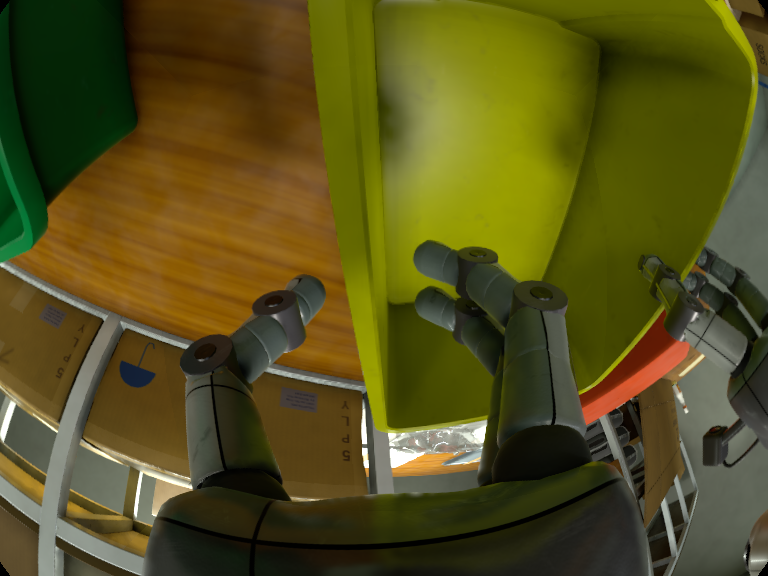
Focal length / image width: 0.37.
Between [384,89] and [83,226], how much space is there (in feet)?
1.20

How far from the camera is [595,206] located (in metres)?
0.20

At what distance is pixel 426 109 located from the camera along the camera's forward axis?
0.590 feet

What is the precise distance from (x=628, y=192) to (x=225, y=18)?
334 mm

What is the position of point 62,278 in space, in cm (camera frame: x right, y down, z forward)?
(-50.2, -1.5, 23.6)

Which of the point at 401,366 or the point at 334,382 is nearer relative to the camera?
the point at 401,366

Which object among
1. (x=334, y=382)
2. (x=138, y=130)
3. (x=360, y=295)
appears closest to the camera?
(x=360, y=295)

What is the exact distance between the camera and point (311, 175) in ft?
0.70

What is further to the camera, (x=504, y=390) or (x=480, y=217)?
(x=480, y=217)

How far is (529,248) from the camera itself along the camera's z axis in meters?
0.28

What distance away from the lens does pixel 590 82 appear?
15.3 cm

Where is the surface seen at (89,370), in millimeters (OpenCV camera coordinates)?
(-398, 112, 224)

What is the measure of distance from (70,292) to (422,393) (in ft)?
1.81

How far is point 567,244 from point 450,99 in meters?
0.19

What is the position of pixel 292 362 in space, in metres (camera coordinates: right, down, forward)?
(-0.136, 0.111, 0.399)

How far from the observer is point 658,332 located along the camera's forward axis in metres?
0.24

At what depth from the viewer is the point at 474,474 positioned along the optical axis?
2.51 m

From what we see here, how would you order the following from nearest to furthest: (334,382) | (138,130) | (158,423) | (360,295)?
(360,295), (138,130), (158,423), (334,382)

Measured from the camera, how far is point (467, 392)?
0.819ft

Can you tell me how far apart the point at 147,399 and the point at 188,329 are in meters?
0.12

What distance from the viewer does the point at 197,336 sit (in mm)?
344

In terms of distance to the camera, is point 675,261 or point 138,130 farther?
point 138,130

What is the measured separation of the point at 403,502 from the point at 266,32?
24.3 centimetres
